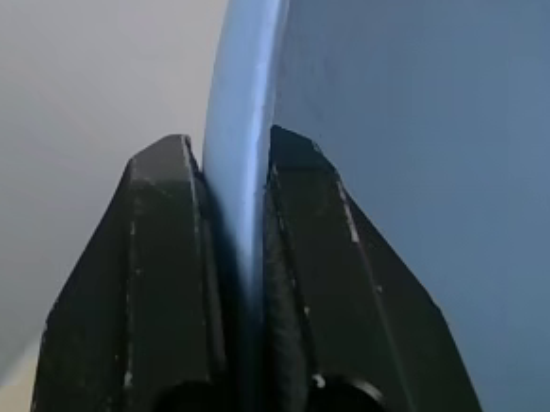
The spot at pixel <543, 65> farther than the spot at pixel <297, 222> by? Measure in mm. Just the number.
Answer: 120
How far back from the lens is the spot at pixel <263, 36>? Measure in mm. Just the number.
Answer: 77
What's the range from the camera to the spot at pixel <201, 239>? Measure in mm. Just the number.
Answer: 69
